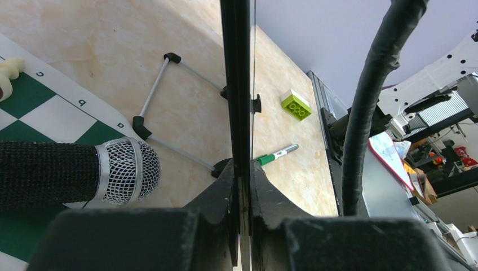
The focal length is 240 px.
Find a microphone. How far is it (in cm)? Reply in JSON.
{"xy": [52, 172], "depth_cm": 13.9}
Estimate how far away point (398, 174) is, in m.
0.909
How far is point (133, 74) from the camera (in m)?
0.280
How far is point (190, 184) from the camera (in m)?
0.254
